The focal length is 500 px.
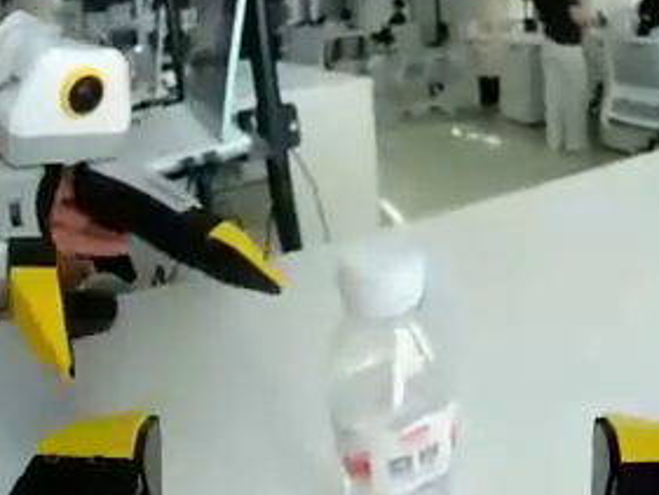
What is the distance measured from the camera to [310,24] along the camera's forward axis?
15.758 ft

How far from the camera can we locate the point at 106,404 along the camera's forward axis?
0.368m

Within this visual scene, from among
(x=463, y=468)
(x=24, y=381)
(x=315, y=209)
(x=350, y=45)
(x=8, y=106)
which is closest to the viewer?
(x=8, y=106)

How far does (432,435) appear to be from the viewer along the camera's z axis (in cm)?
19.6

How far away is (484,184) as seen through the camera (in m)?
2.784

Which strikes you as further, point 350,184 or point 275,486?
point 350,184

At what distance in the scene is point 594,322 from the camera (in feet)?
1.283

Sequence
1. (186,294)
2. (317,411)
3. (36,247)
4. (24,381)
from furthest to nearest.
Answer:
(186,294)
(24,381)
(317,411)
(36,247)

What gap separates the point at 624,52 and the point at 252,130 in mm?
2557

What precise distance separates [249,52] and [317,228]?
138.0 centimetres

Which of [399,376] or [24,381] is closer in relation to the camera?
[399,376]

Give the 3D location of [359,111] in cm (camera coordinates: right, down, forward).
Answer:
(12.1, -54.7, 194.2)

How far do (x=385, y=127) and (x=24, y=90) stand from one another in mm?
4221

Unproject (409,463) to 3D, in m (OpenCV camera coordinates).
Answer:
(0.033, 0.094, 0.199)

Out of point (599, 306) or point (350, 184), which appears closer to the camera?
point (599, 306)

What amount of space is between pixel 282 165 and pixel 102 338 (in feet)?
1.130

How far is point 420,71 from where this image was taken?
4498 millimetres

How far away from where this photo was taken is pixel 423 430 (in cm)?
19.3

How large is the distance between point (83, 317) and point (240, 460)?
251 millimetres

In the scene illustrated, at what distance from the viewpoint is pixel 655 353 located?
33.7 cm

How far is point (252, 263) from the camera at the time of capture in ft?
0.847

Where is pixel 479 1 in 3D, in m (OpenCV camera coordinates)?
(1.561, -2.574, 4.577)

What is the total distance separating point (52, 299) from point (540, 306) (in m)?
0.399
